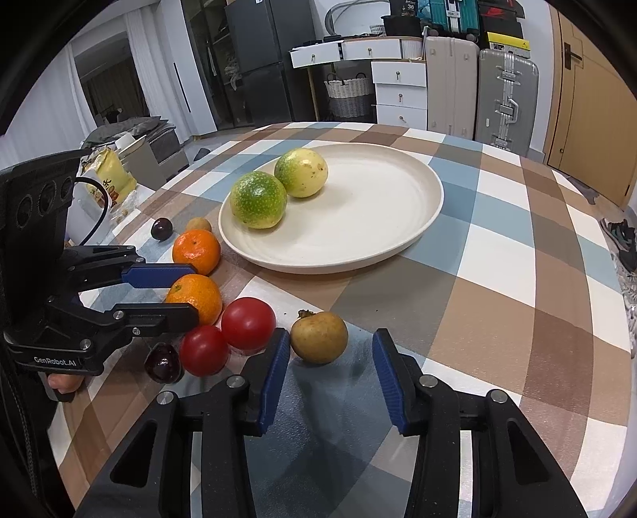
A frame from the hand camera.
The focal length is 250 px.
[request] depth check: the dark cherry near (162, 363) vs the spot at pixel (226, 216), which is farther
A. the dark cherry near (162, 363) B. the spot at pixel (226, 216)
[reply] B
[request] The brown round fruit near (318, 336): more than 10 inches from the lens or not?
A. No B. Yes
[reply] A
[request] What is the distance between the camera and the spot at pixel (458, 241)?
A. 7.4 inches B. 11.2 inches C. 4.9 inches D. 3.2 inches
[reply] A
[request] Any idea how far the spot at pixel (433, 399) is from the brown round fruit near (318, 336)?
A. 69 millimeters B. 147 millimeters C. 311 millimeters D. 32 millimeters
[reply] A
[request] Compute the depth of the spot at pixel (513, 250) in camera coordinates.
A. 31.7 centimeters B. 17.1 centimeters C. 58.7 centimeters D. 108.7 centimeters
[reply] B
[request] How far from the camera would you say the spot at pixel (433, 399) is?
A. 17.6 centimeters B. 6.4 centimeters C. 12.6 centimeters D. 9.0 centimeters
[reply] B
